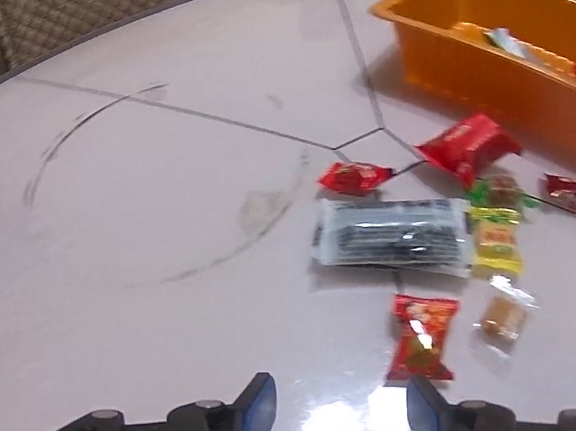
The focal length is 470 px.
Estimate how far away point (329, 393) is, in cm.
22.6
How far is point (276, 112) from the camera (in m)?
0.353
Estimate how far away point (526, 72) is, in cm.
30.4
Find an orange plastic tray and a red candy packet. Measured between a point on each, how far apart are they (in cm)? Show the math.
Orange plastic tray: pixel (442, 14), depth ≈ 42.2 cm
Red candy packet: pixel (474, 143), depth ≈ 29.4 cm
Difference across the image ≈ 17.5 cm
Depth difference = 42.2 - 29.4 = 12.8 cm
Distance = sqrt(difference across the image^2 + depth difference^2) = sqrt(17.5^2 + 12.8^2) = 21.7 cm
